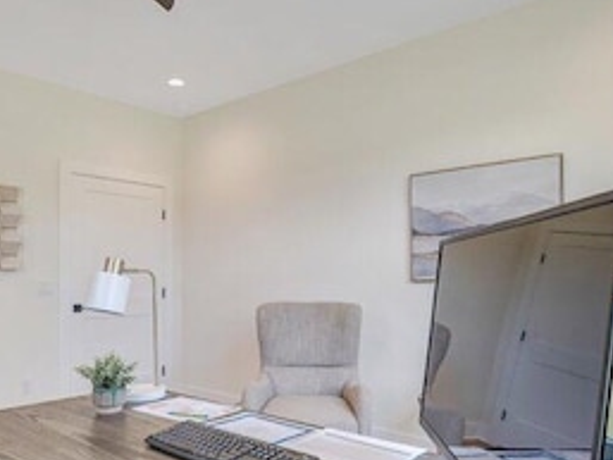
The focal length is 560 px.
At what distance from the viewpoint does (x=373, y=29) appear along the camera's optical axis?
3501mm

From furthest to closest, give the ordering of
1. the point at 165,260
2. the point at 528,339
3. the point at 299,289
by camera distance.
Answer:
the point at 165,260
the point at 299,289
the point at 528,339

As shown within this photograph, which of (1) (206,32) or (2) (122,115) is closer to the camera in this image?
(1) (206,32)

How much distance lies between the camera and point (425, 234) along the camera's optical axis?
345cm

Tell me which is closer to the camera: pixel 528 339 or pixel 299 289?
pixel 528 339

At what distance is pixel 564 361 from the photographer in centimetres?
62

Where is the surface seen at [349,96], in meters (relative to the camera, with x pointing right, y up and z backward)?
(0.28, 0.89, -3.98)

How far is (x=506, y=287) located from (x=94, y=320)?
4073mm

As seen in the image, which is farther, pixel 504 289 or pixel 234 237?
pixel 234 237

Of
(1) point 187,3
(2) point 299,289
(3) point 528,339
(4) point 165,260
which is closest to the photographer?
(3) point 528,339

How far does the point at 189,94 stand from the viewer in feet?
15.0

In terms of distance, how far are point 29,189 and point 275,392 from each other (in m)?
2.36

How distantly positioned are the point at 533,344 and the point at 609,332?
19 centimetres

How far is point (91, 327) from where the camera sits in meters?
4.33

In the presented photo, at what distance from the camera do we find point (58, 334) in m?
4.13

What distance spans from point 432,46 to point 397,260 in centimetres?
132

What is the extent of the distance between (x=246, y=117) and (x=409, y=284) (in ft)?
6.58

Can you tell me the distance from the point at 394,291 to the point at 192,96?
234 centimetres

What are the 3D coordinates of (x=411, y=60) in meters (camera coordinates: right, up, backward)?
(0.64, 1.03, -3.67)

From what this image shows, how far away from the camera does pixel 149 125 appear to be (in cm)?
491

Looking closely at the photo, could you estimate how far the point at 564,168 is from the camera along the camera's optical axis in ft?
9.76

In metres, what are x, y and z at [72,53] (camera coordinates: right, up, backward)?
(-1.55, 1.13, -3.75)

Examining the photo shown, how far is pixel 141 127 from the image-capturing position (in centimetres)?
486
